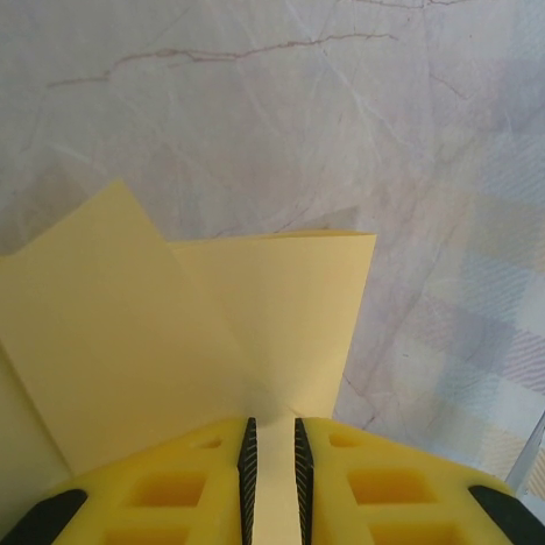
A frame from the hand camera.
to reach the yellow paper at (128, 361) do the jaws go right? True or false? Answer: false
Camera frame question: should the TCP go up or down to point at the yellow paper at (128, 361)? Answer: up
